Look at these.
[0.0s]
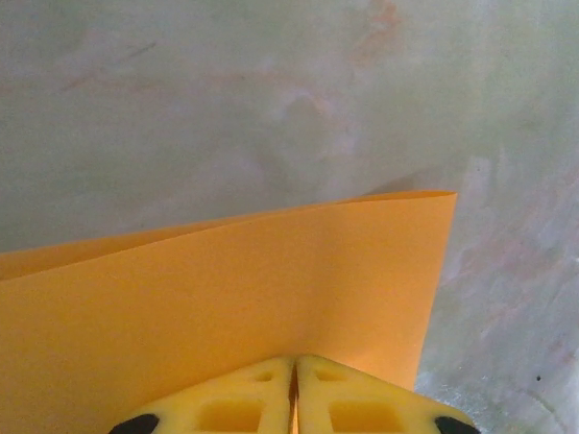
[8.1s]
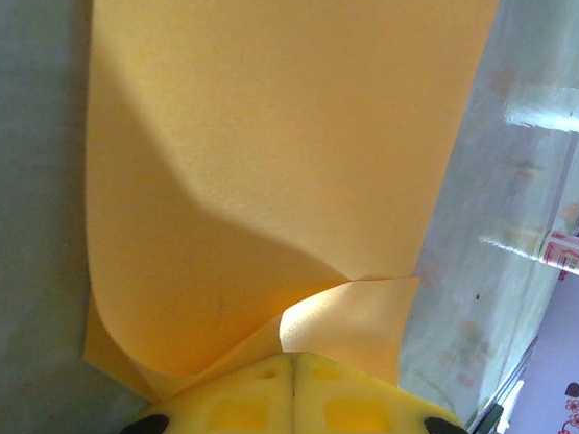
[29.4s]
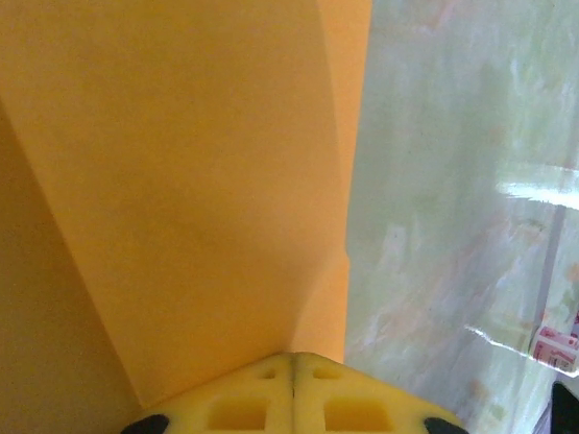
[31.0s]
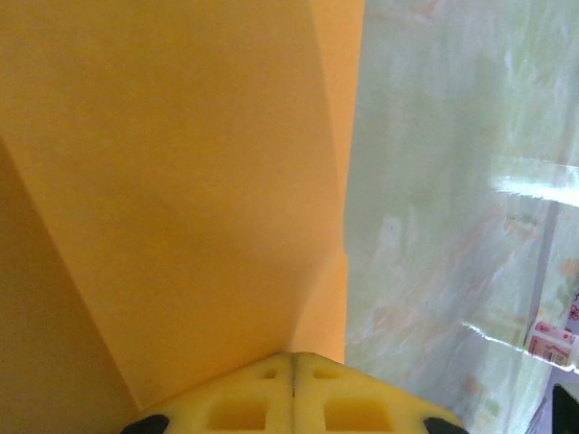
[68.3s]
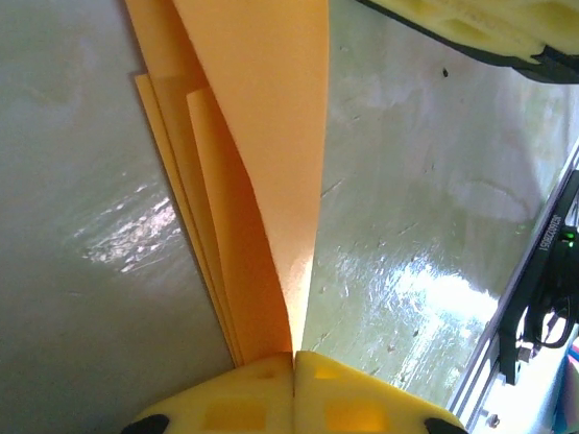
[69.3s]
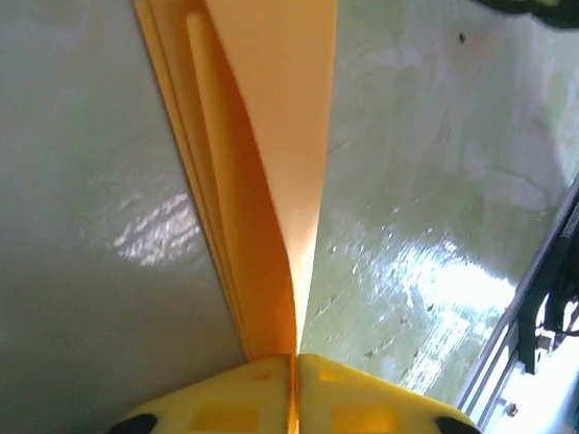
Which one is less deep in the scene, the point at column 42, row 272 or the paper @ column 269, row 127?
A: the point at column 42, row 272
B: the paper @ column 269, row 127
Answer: A: the point at column 42, row 272
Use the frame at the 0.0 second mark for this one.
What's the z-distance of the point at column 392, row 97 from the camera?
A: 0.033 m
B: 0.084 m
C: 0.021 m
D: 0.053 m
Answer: B: 0.084 m
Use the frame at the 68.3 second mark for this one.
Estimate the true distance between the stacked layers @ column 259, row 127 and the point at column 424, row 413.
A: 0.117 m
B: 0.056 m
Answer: B: 0.056 m
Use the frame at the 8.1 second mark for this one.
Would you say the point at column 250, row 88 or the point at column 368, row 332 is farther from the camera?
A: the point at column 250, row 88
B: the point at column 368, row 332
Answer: B: the point at column 368, row 332
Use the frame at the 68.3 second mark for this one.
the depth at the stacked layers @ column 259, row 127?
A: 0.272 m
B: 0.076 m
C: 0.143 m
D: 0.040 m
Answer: B: 0.076 m
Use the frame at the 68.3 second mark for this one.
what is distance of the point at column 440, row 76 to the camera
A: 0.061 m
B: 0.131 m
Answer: B: 0.131 m
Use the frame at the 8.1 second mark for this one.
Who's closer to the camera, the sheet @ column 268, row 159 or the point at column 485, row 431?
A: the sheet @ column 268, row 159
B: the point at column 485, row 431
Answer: A: the sheet @ column 268, row 159
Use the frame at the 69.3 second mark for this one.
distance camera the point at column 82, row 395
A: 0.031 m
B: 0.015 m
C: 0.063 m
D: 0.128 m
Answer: C: 0.063 m
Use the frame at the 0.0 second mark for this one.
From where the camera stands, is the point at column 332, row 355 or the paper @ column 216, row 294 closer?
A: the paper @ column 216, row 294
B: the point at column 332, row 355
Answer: A: the paper @ column 216, row 294
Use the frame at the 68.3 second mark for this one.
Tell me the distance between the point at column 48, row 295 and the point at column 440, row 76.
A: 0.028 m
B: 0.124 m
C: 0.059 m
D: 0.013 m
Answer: B: 0.124 m
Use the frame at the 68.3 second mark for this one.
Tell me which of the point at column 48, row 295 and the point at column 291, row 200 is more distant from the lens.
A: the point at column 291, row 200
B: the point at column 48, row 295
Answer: A: the point at column 291, row 200
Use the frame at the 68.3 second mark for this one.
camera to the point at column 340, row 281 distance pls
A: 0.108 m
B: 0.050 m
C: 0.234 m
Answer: A: 0.108 m
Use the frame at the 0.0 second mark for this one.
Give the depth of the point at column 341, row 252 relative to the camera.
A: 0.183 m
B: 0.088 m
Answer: B: 0.088 m
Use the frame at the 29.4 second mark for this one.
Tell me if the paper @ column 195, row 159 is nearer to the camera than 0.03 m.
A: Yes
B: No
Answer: B: No
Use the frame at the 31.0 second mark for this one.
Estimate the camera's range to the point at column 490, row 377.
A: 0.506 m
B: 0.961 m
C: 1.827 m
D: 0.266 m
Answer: D: 0.266 m
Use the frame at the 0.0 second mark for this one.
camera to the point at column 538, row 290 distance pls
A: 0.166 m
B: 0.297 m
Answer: A: 0.166 m
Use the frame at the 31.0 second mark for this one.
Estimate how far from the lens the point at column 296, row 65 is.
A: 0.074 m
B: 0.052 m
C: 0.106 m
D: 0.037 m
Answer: A: 0.074 m
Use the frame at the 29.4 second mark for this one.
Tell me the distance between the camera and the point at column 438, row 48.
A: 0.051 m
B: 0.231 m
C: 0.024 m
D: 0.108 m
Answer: D: 0.108 m
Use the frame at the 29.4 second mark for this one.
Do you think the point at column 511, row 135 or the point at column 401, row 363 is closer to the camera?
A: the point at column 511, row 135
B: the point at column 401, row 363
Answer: B: the point at column 401, row 363
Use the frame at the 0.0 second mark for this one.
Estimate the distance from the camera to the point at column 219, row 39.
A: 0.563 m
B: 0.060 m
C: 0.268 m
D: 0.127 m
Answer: B: 0.060 m
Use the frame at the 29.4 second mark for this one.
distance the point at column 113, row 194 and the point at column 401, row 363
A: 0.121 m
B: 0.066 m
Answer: A: 0.121 m
